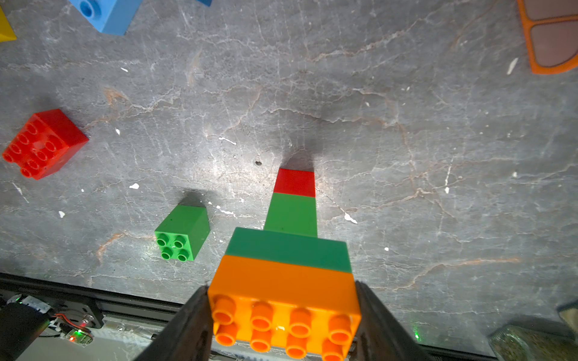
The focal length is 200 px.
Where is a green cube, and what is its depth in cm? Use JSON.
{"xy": [183, 232], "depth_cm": 18.1}
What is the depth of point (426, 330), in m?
0.270
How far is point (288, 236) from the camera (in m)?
0.113
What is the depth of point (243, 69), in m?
0.149
